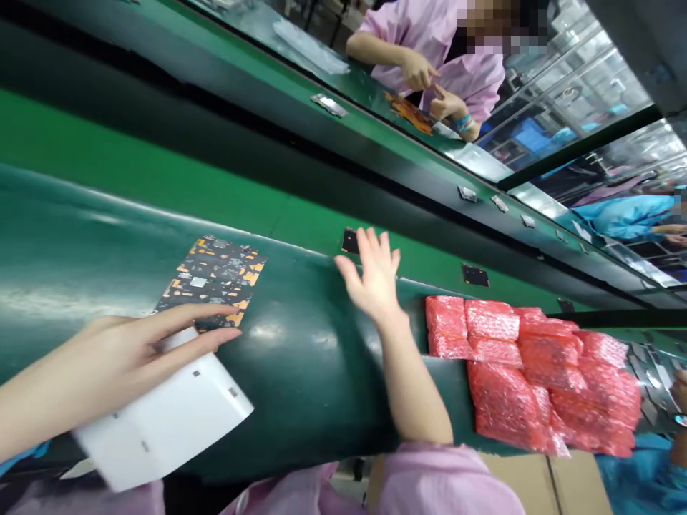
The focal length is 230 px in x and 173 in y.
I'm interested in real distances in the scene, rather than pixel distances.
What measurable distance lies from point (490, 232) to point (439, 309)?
50.1cm

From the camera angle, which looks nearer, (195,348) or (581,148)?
(195,348)

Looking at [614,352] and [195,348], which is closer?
[195,348]

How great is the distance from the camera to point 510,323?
1.386 feet

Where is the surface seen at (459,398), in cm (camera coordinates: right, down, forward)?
(21.5, 34.7, 41.3)

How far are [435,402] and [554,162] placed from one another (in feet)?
3.407

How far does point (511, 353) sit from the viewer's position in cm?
40.1

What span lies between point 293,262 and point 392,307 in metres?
0.171

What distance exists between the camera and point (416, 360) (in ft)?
0.942

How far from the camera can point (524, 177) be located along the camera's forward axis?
0.849 metres

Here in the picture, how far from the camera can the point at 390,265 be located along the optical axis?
33.2 cm

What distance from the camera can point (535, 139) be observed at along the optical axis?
2.431 metres

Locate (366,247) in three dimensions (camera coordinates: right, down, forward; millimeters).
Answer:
(33, -18, 315)

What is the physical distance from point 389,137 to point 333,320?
2.306 feet

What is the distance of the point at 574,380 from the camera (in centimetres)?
36.0

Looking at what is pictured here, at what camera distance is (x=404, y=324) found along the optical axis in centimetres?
30.0

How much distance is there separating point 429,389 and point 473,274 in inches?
16.09

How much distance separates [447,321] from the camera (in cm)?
40.6

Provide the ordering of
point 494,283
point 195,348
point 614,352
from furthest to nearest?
point 494,283 → point 614,352 → point 195,348

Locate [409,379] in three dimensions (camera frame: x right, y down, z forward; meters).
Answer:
(0.082, 0.199, 0.276)

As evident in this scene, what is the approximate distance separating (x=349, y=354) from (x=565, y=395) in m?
0.406

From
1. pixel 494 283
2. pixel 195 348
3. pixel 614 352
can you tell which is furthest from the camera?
pixel 494 283
